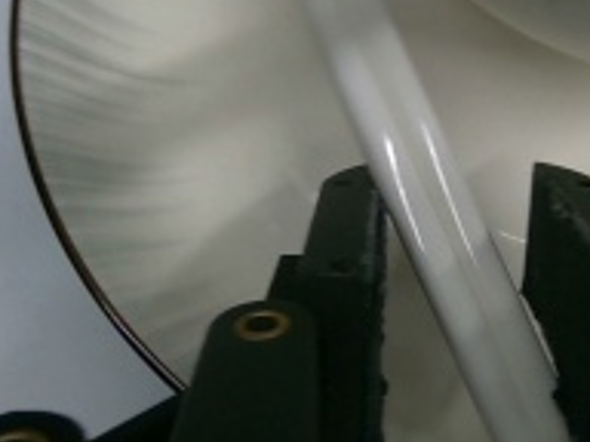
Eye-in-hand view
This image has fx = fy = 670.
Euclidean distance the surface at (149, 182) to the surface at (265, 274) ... 2.5 cm
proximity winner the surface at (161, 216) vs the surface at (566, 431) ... The surface at (566, 431)
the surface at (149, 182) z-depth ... 11.8 cm
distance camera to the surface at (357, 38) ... 11.3 cm
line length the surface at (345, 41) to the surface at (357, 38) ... 0.2 cm
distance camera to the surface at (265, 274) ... 11.9 cm
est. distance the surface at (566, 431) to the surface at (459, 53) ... 8.1 cm
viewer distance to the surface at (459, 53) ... 13.2 cm
